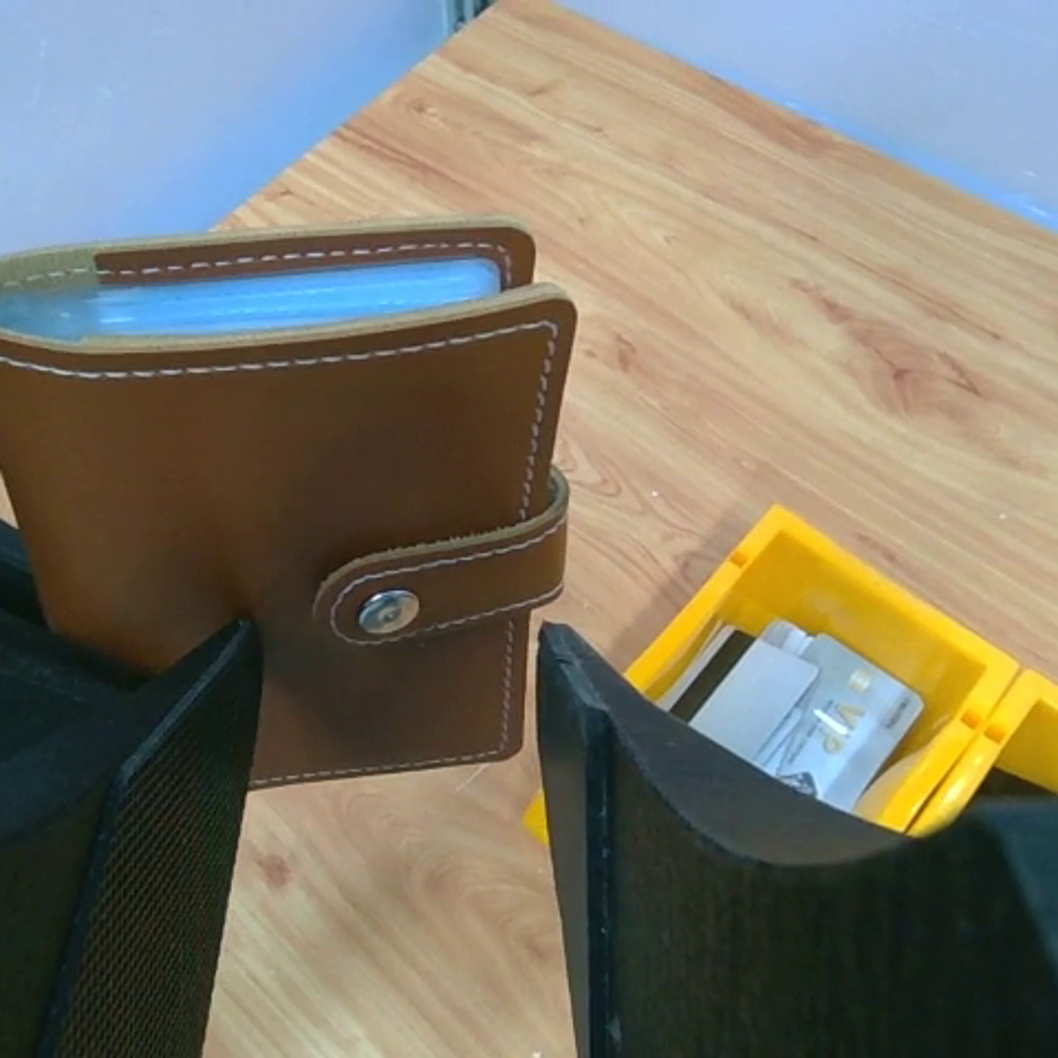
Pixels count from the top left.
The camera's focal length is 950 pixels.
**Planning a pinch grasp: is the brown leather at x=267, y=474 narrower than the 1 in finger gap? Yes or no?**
no

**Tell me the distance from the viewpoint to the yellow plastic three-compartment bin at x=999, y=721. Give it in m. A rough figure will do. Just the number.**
0.37

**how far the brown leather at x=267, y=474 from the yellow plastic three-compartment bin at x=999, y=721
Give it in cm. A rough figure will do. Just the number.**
36

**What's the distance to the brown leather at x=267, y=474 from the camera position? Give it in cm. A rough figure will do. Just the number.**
12

